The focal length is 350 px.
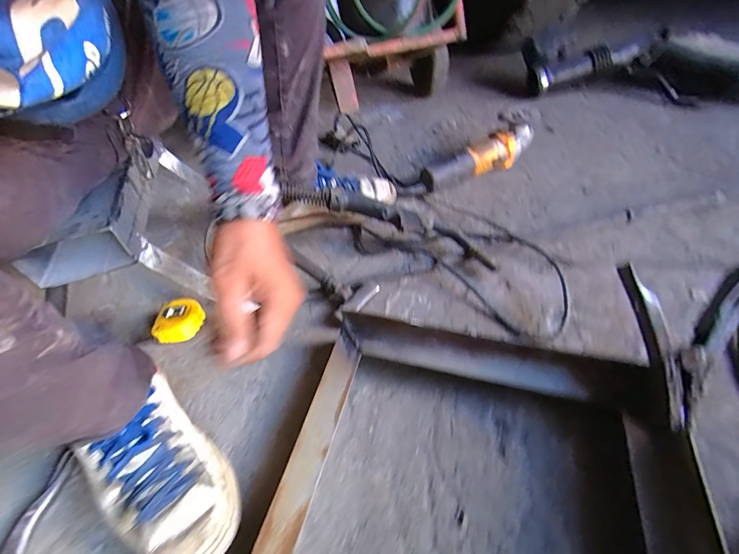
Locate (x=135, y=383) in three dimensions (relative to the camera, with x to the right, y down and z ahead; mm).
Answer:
(-222, 101, 337)

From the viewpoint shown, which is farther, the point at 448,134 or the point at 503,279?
the point at 448,134

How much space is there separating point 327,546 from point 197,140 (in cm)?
39.8

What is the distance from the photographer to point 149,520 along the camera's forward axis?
0.34 m

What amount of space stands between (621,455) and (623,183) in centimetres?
58.2

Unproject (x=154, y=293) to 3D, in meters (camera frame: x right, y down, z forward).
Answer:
(-0.360, 0.028, 0.595)

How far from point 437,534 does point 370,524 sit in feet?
0.22

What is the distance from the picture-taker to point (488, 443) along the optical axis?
0.40m

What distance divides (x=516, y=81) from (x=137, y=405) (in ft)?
4.41

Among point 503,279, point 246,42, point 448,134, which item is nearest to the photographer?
point 246,42

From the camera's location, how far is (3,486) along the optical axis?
40.8 cm

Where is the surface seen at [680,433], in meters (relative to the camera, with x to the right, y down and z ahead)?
(0.293, 0.148, 0.335)

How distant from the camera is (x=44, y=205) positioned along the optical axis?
1.011 ft

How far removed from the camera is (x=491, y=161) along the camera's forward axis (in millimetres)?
742

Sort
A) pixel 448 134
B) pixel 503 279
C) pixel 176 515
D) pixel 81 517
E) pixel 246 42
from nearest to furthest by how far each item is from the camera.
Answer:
1. pixel 246 42
2. pixel 176 515
3. pixel 81 517
4. pixel 503 279
5. pixel 448 134

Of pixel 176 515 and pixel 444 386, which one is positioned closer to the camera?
pixel 176 515

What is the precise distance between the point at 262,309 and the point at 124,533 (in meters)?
0.28

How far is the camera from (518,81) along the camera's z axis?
1.17 m

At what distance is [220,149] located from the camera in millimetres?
282

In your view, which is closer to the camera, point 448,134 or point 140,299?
point 140,299

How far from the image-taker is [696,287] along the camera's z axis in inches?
21.17

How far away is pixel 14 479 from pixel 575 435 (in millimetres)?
634

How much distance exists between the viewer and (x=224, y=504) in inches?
13.89
